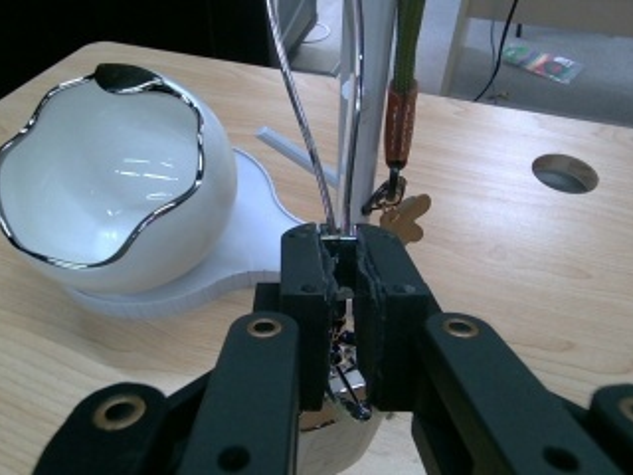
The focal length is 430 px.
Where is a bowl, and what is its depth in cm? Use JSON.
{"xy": [111, 173], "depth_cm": 28.9}
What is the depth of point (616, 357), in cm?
23.9
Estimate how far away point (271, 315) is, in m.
0.08
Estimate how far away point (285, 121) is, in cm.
40.3
